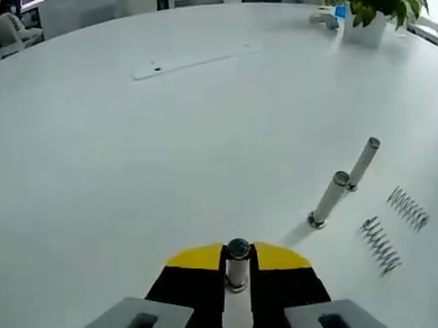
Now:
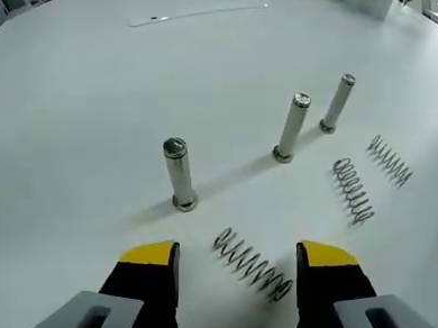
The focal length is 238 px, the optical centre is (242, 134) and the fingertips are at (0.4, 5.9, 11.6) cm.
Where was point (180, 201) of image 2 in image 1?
[232, 284]
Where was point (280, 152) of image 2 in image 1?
[315, 219]
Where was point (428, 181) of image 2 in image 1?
out of view
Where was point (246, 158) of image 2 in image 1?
[282, 230]
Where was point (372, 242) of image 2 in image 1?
[399, 288]
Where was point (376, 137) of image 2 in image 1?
[396, 189]
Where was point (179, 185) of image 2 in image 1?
[235, 275]
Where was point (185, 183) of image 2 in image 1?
[241, 273]
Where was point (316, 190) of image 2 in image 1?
[349, 250]
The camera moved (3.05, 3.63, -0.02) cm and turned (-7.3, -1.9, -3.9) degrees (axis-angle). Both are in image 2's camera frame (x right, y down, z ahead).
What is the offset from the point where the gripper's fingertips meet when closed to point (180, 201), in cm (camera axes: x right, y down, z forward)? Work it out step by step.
Match in image 1: (232, 284)
Lens distortion: large, but it has little effect on this depth
With the camera's turn undone = (232, 284) rotated by (7.3, 1.9, 3.9) degrees = (232, 244)
Shift in x = 232 - 180 = 52 px
Pixels from centre = 232 - 242 = -10 px
Depth = (focal length * move right - pixels from centre * move ahead) / shift = (238 * 3.05 - (-10) * (-0.02)) / 52 = (725.9 - 0.2) / 52 = 725.7 / 52 = 14.0 cm
Right of the camera ≈ -3.9 cm
Down from the camera ≈ 4.1 cm
Offset = (right, down, depth) - fingertips = (-3.9, 4.1, 14.0) - (0.4, 5.9, 11.6) = (-4.3, -1.8, 2.4) cm
Between the fingers? no
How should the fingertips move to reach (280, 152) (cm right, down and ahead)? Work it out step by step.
Match in image 1: (315, 219)
Lens distortion: too large to triangulate
Depth ≈ 18.2 cm
Right of the camera = (x - centre x) * depth / focal length = (280 - 242) * 18.2 / 238 = 2.9 cm
Down from the camera = (y - centre y) * depth / focal length = (152 - 134) * 18.2 / 238 = 1.4 cm
Offset = (right, down, depth) - fingertips = (2.9, 1.4, 18.2) - (0.4, 5.9, 11.6) = (2.5, -4.5, 6.6) cm
Between the fingers? no
